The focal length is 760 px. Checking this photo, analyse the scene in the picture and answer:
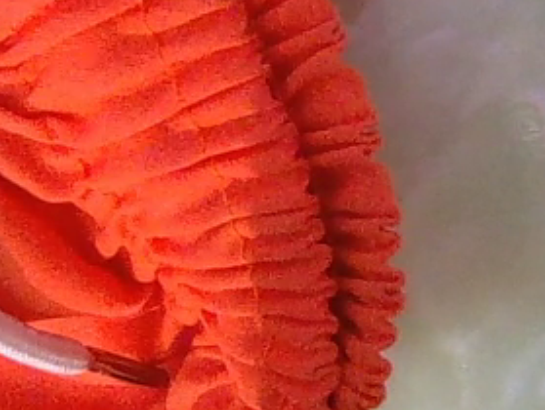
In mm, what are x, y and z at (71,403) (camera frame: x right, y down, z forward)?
(-35, 34, 136)

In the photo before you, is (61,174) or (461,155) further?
(461,155)

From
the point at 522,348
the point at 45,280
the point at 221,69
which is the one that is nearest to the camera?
the point at 221,69

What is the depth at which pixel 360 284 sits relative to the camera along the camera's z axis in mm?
95

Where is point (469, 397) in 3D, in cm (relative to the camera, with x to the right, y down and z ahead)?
(3.8, 3.7, 14.8)

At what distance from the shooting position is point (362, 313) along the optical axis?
0.310 ft

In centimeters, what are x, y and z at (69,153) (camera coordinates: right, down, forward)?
(-2.6, -0.7, 10.1)

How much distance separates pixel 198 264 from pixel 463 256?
0.234ft

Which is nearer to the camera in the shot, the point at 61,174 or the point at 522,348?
the point at 61,174

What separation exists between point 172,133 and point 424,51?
0.234ft

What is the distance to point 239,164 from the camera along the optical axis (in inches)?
3.59

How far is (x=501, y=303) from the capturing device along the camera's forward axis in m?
0.15

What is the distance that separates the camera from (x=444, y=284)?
0.486ft

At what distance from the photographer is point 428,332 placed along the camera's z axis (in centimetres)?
14.9

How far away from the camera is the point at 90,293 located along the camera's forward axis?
113mm

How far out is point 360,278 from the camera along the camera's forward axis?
96 millimetres

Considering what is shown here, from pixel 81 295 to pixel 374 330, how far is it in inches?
1.75

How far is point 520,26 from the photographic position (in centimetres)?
14.2

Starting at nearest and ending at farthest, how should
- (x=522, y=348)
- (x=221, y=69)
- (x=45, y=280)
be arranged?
1. (x=221, y=69)
2. (x=45, y=280)
3. (x=522, y=348)

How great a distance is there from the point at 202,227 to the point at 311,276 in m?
0.01

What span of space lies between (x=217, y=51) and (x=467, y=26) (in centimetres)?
7.2

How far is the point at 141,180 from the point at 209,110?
12 mm

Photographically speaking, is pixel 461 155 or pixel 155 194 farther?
pixel 461 155
